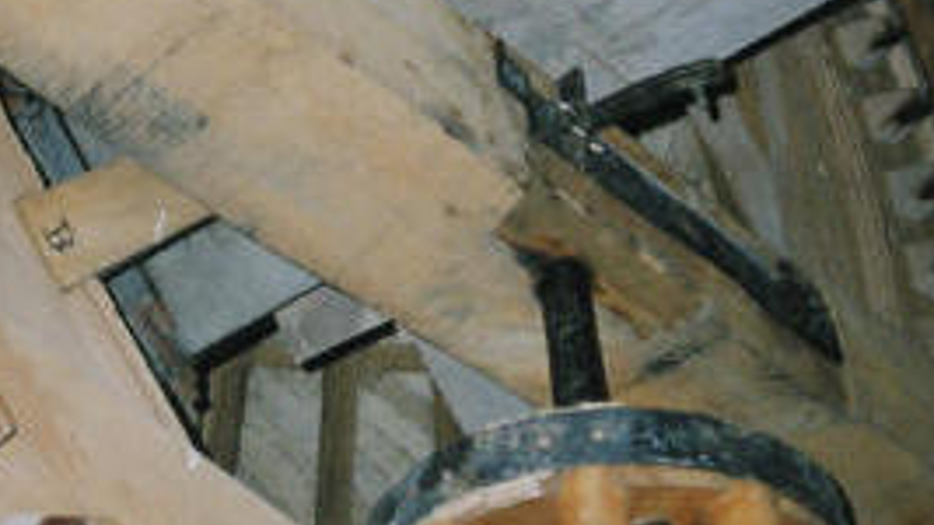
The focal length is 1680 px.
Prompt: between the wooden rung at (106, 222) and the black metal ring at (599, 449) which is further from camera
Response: the wooden rung

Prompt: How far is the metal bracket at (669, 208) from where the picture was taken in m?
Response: 2.16 meters

